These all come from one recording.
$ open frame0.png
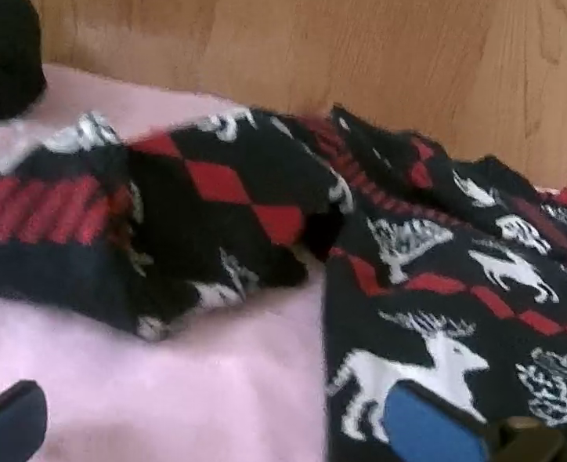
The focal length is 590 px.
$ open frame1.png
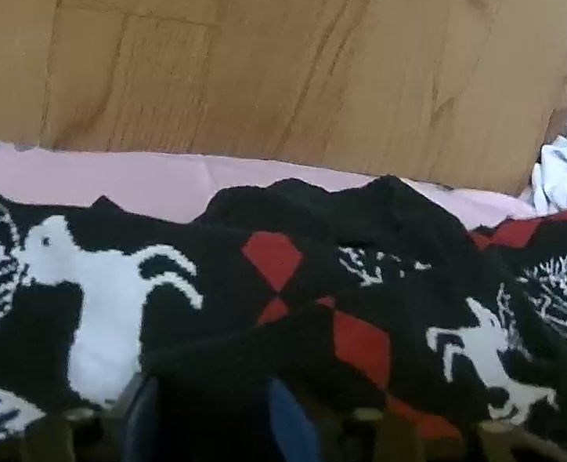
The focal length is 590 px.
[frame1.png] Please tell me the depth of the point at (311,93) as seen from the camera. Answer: About 35.4 centimeters.
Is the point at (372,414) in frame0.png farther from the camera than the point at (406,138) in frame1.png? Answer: No.
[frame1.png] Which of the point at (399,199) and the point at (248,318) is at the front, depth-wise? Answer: The point at (248,318).
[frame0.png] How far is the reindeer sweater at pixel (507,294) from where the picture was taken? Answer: About 27.1 centimeters.
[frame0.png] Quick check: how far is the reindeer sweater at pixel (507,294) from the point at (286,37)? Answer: About 35.4 centimeters.
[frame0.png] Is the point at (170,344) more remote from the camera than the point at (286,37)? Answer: No.
